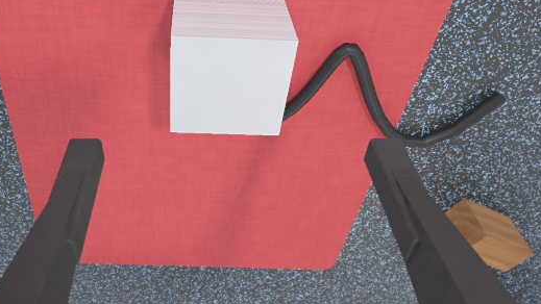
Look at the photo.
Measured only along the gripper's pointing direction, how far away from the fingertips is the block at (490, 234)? about 65 mm
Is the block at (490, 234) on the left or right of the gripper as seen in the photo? right
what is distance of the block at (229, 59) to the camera about 169 mm
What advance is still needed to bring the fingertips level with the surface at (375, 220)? about 91 mm
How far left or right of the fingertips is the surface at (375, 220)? 107 mm to the right
